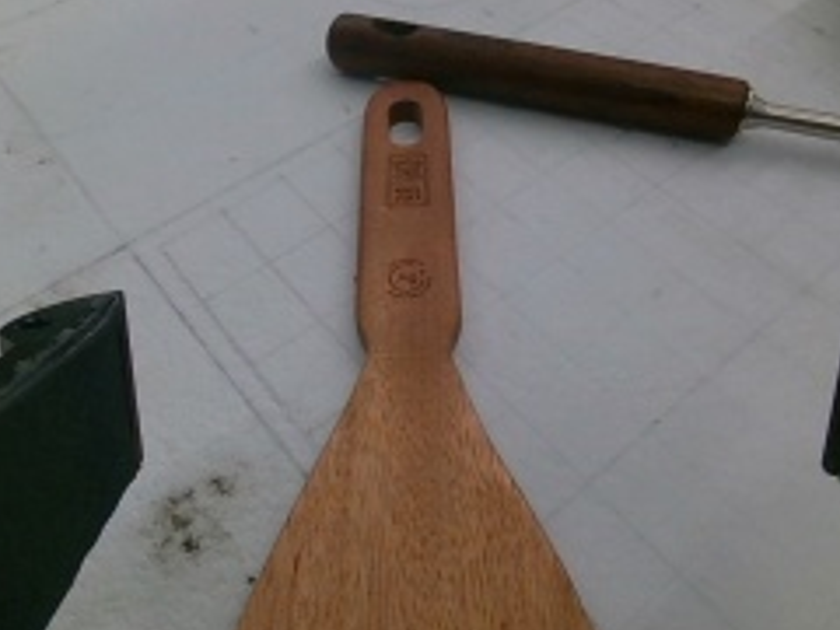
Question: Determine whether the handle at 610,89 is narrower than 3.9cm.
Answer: Yes.

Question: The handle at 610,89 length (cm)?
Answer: 12.6cm.

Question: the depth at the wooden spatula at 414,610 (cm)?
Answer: 13.8cm.

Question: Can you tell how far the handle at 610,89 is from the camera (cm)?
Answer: 22.1cm.

